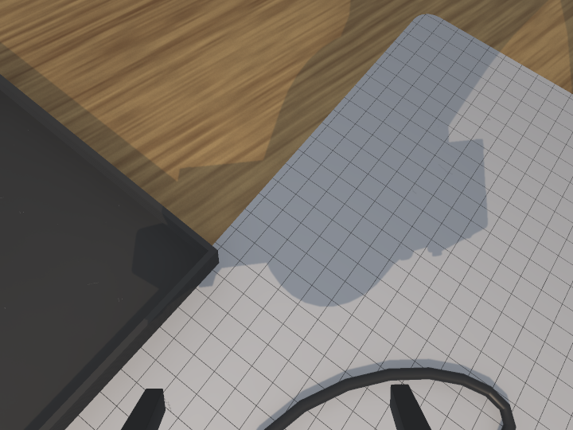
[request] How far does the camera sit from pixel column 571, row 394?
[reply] 23.9 centimetres from the camera.
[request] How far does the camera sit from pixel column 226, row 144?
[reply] 28.2 centimetres from the camera.
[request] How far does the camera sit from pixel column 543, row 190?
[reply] 28.9 centimetres from the camera.
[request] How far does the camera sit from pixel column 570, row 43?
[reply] 34.7 centimetres from the camera.
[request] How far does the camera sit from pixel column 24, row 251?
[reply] 24.0 centimetres from the camera.
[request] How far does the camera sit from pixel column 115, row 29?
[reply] 31.1 centimetres from the camera.
